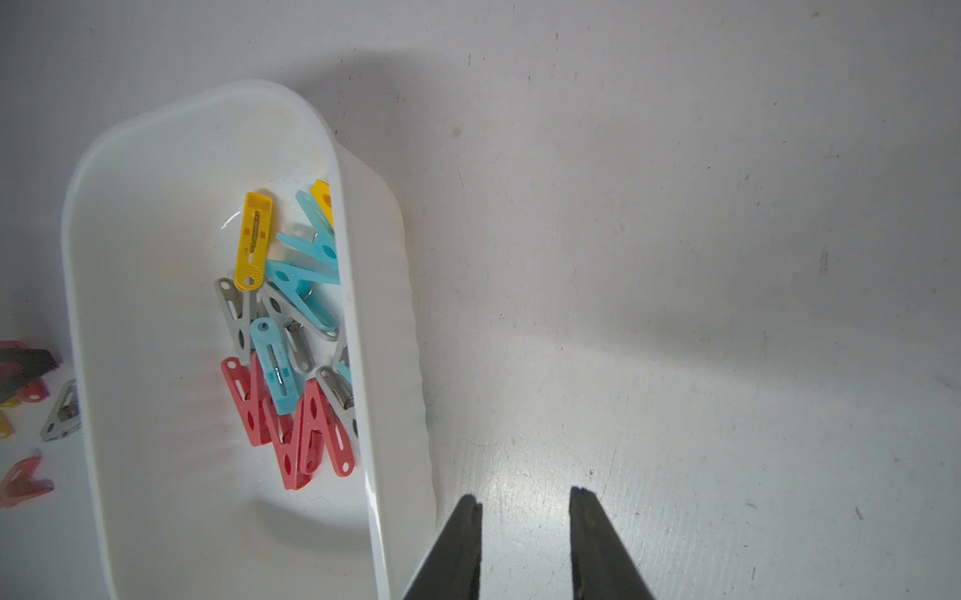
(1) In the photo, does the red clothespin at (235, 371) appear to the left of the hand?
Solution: Yes.
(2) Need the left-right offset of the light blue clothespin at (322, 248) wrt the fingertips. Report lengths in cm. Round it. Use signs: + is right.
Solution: -10
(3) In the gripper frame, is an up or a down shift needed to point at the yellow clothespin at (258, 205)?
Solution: up
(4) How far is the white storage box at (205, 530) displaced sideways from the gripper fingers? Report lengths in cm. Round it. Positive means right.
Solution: -17
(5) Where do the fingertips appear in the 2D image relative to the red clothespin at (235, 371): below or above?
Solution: Below.
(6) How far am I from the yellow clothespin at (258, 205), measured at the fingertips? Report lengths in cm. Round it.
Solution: 20
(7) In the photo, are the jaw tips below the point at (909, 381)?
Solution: Yes.
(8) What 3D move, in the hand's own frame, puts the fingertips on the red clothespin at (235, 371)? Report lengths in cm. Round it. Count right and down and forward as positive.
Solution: [-16, 4, 11]
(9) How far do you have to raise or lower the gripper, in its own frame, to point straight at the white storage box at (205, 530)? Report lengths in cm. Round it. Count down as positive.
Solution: 11
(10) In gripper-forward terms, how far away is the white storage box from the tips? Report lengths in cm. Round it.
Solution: 6
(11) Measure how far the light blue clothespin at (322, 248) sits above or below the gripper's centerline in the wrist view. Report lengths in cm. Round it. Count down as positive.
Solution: -3
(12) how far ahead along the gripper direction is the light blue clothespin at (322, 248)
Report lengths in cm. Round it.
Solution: 12
